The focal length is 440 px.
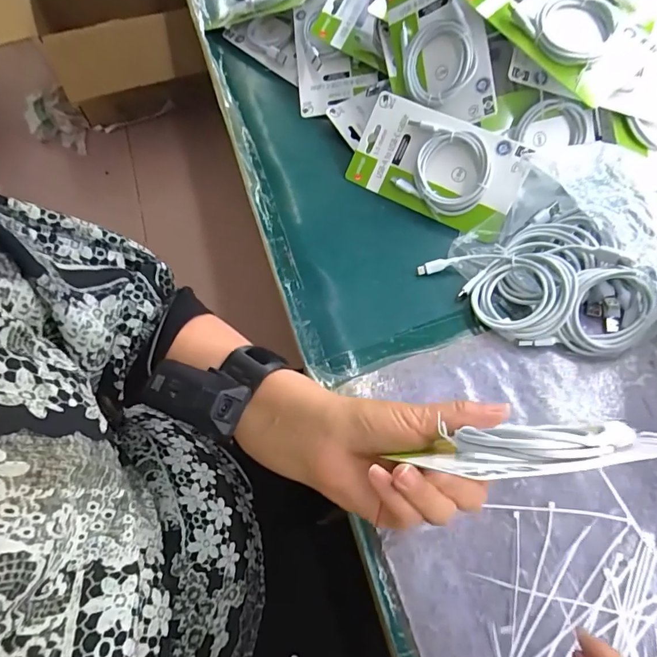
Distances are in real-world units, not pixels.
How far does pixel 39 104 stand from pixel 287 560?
6.021 ft

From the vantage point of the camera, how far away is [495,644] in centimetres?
28.4

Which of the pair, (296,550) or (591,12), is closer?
(591,12)

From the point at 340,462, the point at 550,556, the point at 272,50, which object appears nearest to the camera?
the point at 340,462

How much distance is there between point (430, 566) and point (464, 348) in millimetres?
175

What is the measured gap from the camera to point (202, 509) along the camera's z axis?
0.38 meters

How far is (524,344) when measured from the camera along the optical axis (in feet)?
1.24

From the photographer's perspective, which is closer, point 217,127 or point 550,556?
point 550,556

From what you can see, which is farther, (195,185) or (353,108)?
(195,185)

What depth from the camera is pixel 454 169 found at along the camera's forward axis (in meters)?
0.45

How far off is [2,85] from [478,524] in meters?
2.17

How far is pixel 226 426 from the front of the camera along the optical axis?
27.1 cm

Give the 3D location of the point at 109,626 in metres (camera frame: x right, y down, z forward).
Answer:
(-0.102, 0.141, 0.223)

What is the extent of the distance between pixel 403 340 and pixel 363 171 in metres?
0.21

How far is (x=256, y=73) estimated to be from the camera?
615 millimetres

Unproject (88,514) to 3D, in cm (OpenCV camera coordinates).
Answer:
(-11.8, 9.2, 23.5)

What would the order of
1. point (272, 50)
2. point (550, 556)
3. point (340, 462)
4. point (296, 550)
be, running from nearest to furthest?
point (340, 462), point (550, 556), point (296, 550), point (272, 50)

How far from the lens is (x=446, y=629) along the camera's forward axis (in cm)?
28.9

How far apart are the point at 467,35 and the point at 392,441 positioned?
406mm

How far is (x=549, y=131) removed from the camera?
44.7 centimetres

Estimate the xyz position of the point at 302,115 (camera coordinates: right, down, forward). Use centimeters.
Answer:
(-3.1, -26.8, 55.7)

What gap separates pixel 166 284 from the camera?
36.7 centimetres

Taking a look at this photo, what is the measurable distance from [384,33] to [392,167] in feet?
0.53
